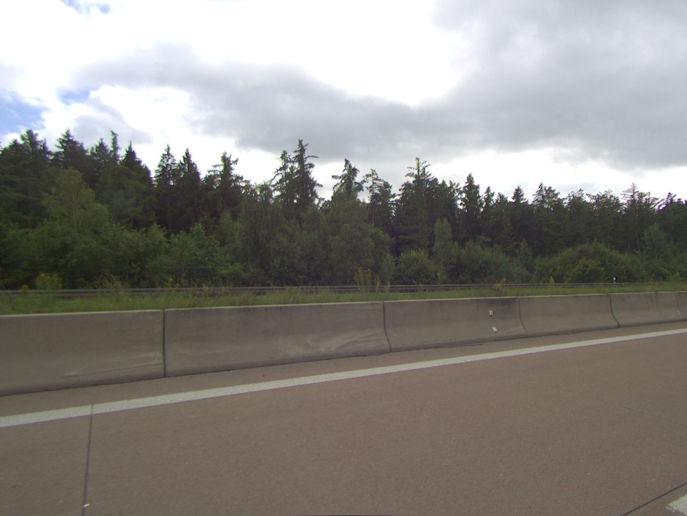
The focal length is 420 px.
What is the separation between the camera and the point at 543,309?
9.40m

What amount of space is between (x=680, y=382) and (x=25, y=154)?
9366cm

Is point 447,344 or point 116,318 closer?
point 116,318

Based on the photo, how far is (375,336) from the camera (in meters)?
7.08

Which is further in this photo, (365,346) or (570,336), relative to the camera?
(570,336)

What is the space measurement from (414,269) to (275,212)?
18.1 meters

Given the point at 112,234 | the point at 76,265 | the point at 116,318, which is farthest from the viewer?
the point at 112,234

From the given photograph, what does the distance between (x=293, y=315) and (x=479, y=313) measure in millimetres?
4036

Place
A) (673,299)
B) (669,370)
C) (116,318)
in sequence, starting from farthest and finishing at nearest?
1. (673,299)
2. (669,370)
3. (116,318)

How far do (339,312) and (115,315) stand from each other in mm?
3183

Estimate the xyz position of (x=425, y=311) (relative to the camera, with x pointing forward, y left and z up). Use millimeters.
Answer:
(7754, -1513, -956)

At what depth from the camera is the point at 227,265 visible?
130 feet

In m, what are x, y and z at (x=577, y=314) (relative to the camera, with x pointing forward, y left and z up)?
(9.99, -5.59, -1.30)

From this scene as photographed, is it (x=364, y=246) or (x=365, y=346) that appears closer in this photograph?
(x=365, y=346)

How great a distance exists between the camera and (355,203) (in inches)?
1794

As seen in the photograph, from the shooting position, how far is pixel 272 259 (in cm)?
3981

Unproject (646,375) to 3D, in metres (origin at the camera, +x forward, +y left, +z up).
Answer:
(5.76, -4.19, -1.55)

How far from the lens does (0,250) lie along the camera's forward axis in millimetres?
31861

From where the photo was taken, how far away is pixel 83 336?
5.11 metres

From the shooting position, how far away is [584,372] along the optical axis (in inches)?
230

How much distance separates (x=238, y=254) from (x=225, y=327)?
129 ft

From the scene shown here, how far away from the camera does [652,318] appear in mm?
11472

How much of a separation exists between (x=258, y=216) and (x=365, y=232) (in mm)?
11795
